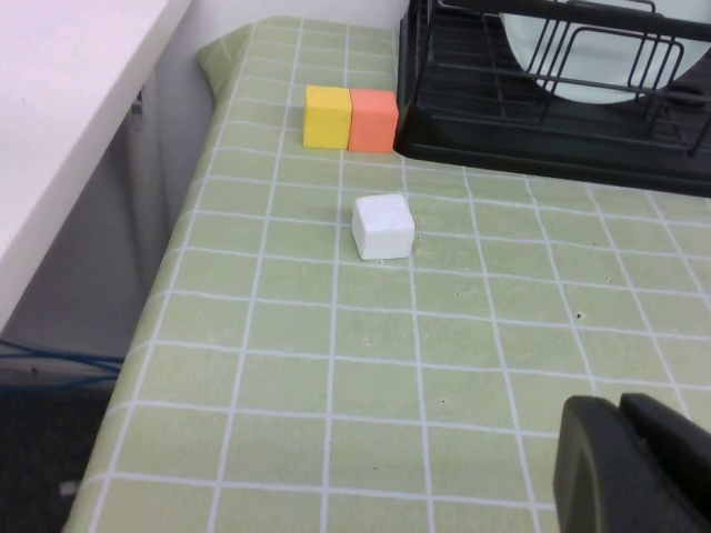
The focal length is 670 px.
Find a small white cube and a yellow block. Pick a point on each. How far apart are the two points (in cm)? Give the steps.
Small white cube: pixel (383, 224), depth ≈ 43.6 cm
Yellow block: pixel (329, 110), depth ≈ 52.6 cm
Difference in the image plane ≈ 10.4 cm
Depth difference = 52.6 - 43.6 = 9.0 cm
Straight-line distance = sqrt(difference in the image plane^2 + depth difference^2) = sqrt(10.4^2 + 9.0^2) = 13.8 cm
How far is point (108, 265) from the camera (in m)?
1.002
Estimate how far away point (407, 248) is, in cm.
45.0
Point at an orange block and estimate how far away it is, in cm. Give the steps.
Pixel: (373, 122)
Edge pixels: (372, 151), (374, 90)
Size in the image = sqrt((374 - 372)^2 + (151 - 90)^2) = 61 px
Physical size ≈ 4.9 cm
Depth = focal length * physical size / size in the image = 670 * 4.9 / 61 = 53.8 cm
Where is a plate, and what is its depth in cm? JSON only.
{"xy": [601, 58], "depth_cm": 59.1}
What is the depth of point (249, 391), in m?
0.358
